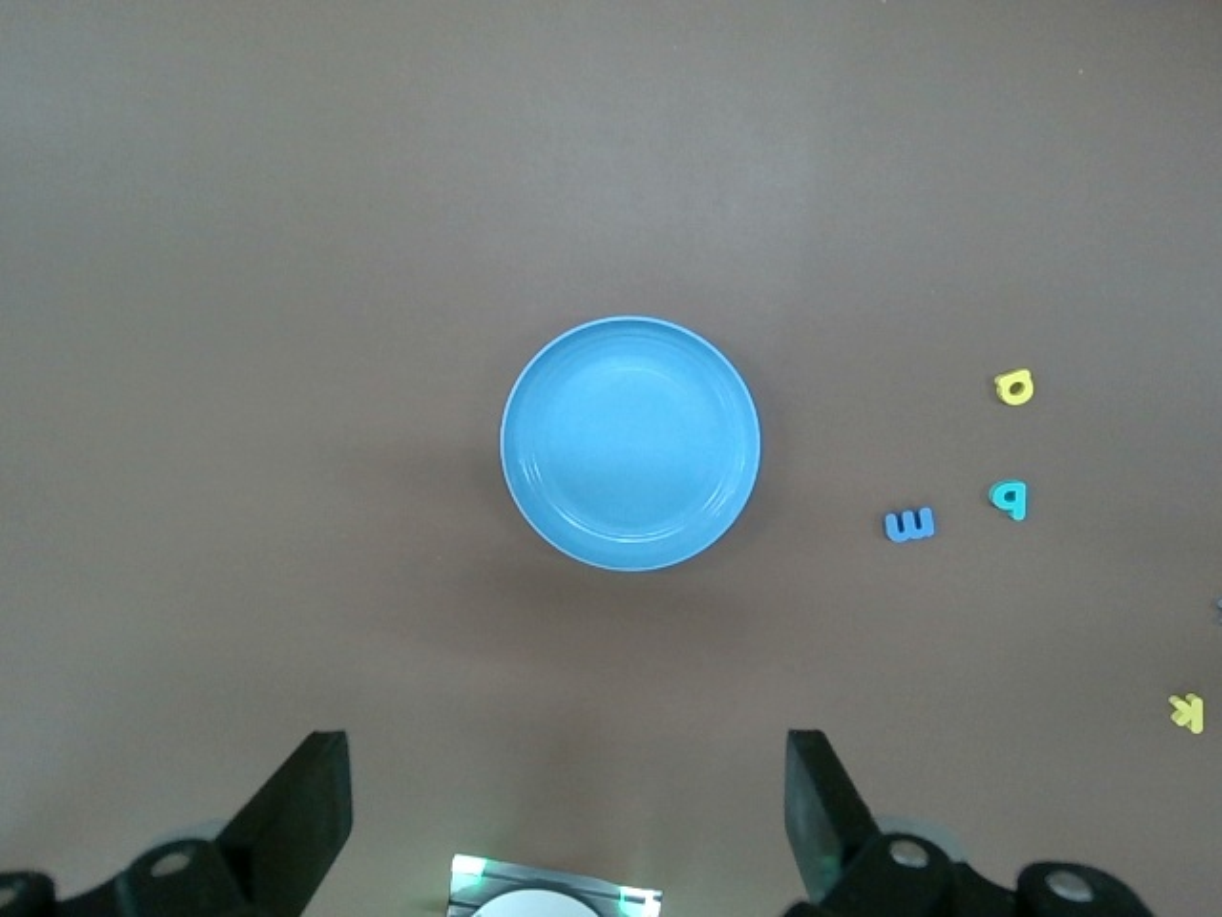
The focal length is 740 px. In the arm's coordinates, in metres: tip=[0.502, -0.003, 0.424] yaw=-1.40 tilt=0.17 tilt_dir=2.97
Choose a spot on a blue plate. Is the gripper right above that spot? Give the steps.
Blue plate: at (631, 428)
Spot straight below the gripper: (634, 411)
Offset right in the image ≈ -0.003 m
Offset up in the image ≈ -0.013 m
Image right, in the arm's axes = (cos(yaw), sin(yaw)) = (cos(-1.40), sin(-1.40)) = (0.170, -0.985)
Image up, in the arm's axes = (-sin(yaw), cos(yaw)) = (0.985, 0.170)
Move = offset right · image right + offset up · image up = -0.003 · (0.170, -0.985) + (-0.013) · (0.985, 0.170) = (-0.013, 0.001) m
Target = tip + move = (0.502, -0.003) + (-0.013, 0.001) = (0.489, -0.002) m
Length of the move = √((-0.013)² + 0.001²) = 0.013 m
Lined up (within 0.02 m)? 0.013 < 0.02, so yes
